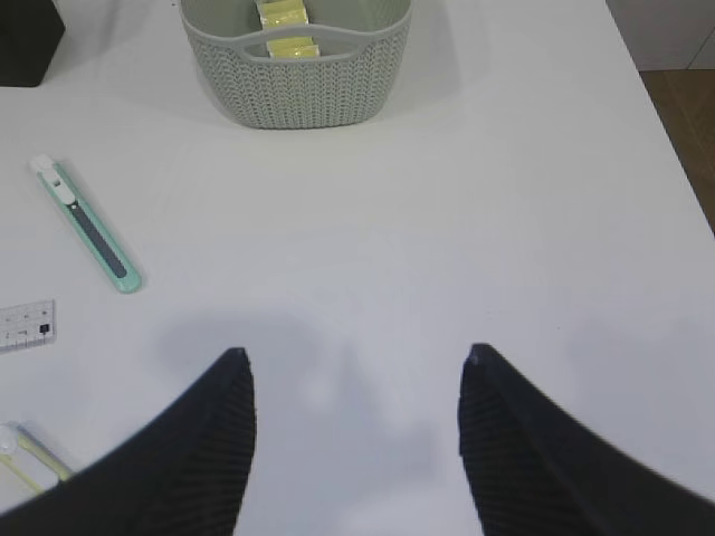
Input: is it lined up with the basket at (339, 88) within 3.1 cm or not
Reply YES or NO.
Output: YES
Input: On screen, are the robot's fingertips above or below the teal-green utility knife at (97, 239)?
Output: below
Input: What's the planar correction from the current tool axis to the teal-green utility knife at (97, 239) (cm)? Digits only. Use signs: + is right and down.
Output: -15.9, 6.8
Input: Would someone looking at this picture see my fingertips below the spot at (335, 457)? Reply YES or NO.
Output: NO
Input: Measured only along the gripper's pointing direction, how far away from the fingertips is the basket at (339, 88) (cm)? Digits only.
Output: 28.1
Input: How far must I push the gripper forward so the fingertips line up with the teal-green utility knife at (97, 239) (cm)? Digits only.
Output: 22.7
